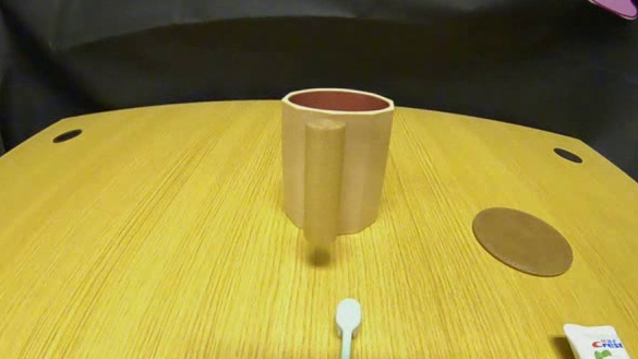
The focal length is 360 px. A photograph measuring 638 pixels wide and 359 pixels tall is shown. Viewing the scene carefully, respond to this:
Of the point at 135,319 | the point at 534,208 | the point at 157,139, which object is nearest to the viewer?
the point at 135,319

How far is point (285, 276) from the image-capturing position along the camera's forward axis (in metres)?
0.20

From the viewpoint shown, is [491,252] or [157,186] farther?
[157,186]

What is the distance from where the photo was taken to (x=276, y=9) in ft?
1.71

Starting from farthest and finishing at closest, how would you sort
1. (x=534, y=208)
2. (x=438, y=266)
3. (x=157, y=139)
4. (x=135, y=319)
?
(x=157, y=139), (x=534, y=208), (x=438, y=266), (x=135, y=319)

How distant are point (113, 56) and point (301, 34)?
352 millimetres

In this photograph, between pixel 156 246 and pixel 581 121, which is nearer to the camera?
pixel 156 246

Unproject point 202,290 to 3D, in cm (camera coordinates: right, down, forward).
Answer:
(-7.1, 7.2, 18.9)

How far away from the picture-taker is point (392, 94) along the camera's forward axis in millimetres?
597

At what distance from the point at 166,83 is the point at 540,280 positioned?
0.65 m

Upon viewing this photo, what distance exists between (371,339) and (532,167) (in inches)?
13.75

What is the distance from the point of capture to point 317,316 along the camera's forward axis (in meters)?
0.17

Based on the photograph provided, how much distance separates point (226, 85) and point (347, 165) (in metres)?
0.45

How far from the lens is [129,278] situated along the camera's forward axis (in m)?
0.20

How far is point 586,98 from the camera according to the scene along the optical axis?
21.25 inches

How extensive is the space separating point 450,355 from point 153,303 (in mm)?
173

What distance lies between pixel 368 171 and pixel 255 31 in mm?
445

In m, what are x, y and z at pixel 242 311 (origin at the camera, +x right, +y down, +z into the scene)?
(-0.044, 0.081, 0.177)

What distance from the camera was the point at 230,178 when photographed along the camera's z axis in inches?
12.57

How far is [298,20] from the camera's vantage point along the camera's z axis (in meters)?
0.53

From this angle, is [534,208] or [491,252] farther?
[534,208]

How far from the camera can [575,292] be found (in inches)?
7.39

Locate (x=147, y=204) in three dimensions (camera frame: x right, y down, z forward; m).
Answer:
(-0.148, 0.017, 0.277)
